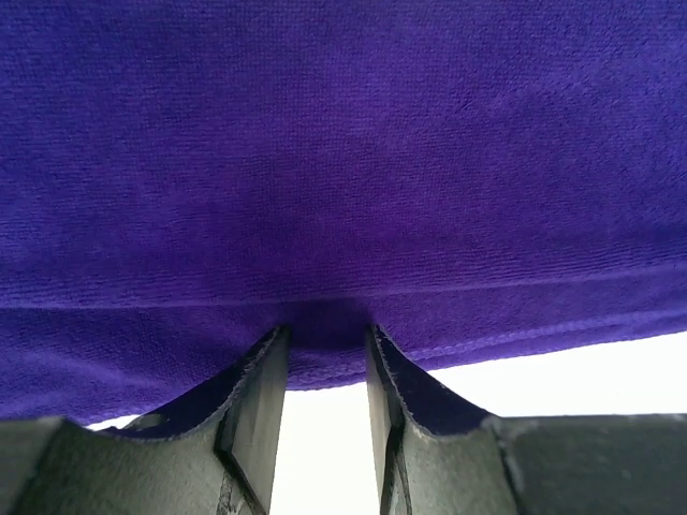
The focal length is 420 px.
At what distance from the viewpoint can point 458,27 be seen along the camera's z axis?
10.6 centimetres

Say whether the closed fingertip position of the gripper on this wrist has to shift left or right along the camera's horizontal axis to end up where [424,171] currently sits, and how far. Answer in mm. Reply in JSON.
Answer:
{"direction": "right", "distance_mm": 30}

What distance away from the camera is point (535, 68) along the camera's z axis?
11.6cm

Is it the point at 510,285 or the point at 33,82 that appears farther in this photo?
the point at 510,285

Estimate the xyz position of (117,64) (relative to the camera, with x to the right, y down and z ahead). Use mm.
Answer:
(-55, -46, 97)

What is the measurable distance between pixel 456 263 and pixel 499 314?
3.6 cm

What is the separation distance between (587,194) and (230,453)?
0.444ft

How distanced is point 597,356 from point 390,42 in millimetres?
172

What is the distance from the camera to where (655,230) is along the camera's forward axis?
15.3 cm

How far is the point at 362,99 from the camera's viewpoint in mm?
110

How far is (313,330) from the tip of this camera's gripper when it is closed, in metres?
0.005

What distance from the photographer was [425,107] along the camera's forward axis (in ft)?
0.38

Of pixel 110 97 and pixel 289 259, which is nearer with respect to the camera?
pixel 110 97

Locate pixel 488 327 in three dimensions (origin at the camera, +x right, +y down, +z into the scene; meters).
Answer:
(0.054, 0.026, 0.162)

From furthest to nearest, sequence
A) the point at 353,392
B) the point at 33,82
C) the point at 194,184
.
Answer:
the point at 353,392, the point at 194,184, the point at 33,82

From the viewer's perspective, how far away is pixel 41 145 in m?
0.11

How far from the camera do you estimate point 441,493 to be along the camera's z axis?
1.95 inches

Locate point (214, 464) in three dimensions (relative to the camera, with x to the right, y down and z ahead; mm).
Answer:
(-20, 30, 61)

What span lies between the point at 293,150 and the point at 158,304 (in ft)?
0.23

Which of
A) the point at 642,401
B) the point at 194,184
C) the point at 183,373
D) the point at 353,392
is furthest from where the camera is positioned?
the point at 642,401

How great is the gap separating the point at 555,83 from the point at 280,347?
111 mm

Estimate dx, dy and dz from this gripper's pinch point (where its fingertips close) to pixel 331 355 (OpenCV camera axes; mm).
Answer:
(1, 11, 7)

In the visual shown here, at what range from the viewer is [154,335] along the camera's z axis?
0.465ft

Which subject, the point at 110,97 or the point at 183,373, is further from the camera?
the point at 183,373

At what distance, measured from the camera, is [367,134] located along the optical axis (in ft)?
0.38

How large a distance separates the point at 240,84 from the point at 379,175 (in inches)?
1.75

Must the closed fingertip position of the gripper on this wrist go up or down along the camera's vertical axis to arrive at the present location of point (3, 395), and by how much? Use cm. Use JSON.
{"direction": "down", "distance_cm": 2.2}
